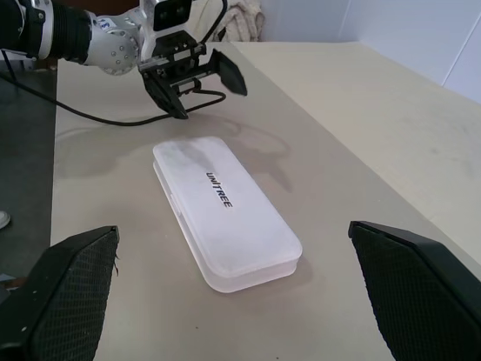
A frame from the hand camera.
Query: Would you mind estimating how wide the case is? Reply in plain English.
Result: Around 9.4 cm, I'd say.
